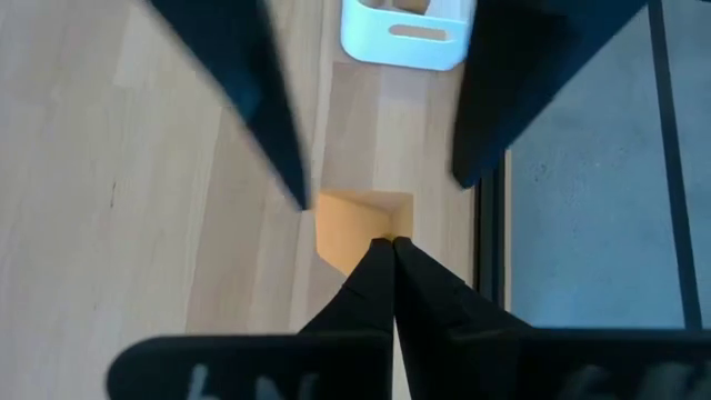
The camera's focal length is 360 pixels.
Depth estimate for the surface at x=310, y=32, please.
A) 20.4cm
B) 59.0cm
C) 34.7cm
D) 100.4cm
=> C
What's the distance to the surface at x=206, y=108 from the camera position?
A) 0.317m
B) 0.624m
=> A
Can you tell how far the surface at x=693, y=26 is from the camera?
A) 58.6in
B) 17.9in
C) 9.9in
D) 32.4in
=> A
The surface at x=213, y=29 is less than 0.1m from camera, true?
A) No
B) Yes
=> B
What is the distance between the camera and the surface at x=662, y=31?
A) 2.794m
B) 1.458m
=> B
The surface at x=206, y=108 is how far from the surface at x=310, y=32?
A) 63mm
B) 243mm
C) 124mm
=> C
